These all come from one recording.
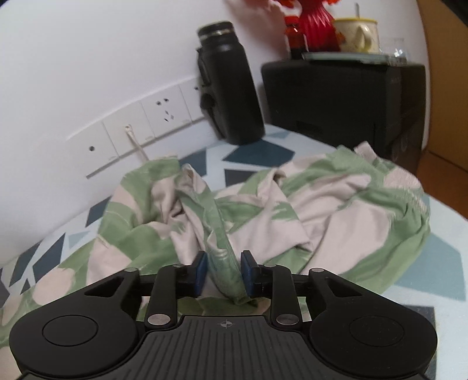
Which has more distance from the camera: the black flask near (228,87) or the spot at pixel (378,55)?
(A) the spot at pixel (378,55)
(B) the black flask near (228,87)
B
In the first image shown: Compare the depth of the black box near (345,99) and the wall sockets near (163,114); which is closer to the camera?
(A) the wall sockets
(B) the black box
B
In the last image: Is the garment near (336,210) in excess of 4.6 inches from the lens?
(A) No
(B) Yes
B
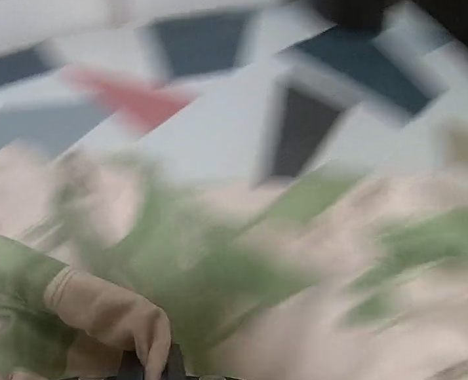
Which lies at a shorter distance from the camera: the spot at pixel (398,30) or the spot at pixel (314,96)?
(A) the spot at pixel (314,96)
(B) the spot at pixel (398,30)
A
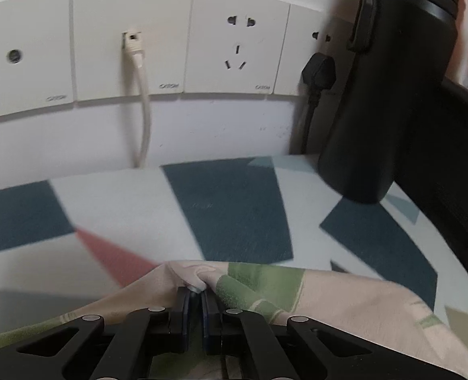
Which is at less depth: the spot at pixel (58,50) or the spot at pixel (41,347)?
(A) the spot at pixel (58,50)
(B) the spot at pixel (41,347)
B
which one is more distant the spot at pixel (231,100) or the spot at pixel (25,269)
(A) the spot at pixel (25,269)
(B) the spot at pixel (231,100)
B
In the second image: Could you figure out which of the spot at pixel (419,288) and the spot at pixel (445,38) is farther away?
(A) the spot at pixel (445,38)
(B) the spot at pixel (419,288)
A
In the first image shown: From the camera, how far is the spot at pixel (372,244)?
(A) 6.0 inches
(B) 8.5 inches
A
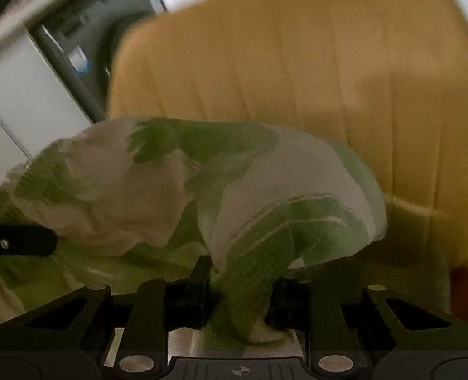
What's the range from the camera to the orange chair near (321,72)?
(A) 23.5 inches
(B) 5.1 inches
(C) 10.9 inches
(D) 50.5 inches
C
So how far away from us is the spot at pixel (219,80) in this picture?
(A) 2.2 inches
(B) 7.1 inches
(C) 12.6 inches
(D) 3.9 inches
C
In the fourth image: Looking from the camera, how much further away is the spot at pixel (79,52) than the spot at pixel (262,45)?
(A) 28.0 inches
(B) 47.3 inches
A
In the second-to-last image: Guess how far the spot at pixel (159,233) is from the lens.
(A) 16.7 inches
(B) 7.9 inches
B
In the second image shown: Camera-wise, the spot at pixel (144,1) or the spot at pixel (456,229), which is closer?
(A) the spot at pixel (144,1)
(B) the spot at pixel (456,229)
B
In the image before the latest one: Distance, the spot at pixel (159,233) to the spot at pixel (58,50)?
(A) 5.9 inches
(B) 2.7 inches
A
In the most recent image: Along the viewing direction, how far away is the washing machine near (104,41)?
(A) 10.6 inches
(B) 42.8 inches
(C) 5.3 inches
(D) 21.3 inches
B
